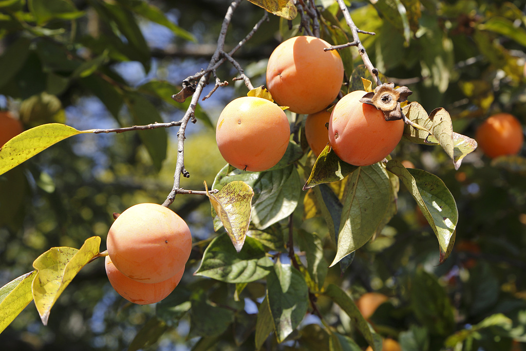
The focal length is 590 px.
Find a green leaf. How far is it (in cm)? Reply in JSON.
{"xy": [431, 202], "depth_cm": 53.1}
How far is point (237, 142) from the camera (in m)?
0.502
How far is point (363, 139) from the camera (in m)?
0.496
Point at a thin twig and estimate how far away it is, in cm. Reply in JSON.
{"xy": [137, 128], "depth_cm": 49.4}
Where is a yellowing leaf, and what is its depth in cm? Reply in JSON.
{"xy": [59, 273], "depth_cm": 46.7}
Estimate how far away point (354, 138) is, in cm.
49.7
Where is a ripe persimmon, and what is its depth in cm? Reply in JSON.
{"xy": [149, 242], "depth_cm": 46.5}
